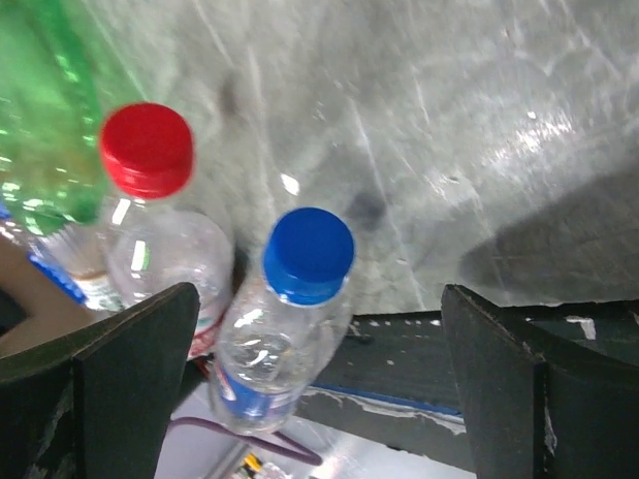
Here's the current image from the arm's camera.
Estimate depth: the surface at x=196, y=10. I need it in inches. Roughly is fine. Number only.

6

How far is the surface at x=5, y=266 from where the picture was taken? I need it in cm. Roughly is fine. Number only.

53

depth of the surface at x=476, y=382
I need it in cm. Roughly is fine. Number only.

11

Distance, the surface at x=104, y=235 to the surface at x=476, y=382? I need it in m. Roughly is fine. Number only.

0.18

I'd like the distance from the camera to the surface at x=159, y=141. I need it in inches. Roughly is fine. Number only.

6

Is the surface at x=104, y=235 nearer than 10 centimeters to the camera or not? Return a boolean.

False

